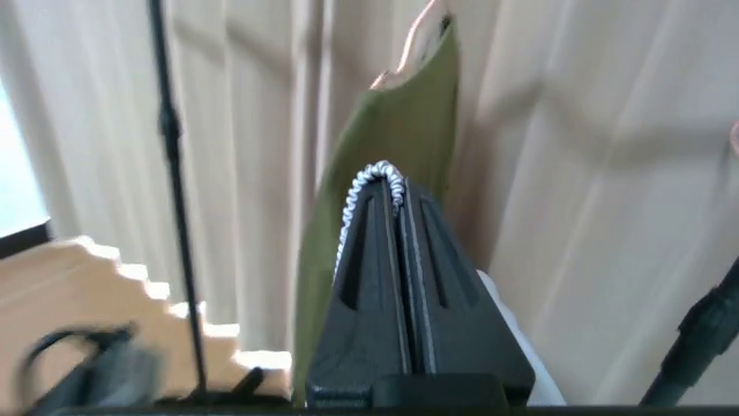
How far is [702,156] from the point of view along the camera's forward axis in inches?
18.73

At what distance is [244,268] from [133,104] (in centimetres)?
44.3

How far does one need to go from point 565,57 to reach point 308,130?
415 millimetres

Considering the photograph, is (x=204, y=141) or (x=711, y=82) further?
(x=204, y=141)

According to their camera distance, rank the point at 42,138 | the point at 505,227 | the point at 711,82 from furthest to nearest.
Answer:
the point at 42,138 → the point at 505,227 → the point at 711,82

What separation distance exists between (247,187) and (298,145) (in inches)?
6.57

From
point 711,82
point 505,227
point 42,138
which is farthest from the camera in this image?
point 42,138

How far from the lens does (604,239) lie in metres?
0.575

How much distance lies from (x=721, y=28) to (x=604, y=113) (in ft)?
0.449

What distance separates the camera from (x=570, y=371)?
0.712 meters

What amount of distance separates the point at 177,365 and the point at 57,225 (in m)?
0.627

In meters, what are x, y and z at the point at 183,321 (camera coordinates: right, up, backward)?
(-0.581, -0.361, -1.174)

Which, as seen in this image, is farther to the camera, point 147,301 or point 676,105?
point 147,301

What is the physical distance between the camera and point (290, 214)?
2.544ft

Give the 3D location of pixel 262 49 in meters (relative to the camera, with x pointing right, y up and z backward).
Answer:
(-0.171, 0.260, -0.611)

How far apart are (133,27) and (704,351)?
0.968 meters

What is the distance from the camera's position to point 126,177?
0.925 metres

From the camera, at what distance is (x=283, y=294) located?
35.58 inches

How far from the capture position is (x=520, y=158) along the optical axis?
0.565m

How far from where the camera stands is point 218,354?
108.5cm

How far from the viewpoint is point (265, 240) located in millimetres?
834

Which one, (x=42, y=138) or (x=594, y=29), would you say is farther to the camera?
(x=42, y=138)

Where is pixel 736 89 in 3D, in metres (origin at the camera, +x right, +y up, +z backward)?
(0.436, 0.139, -0.436)
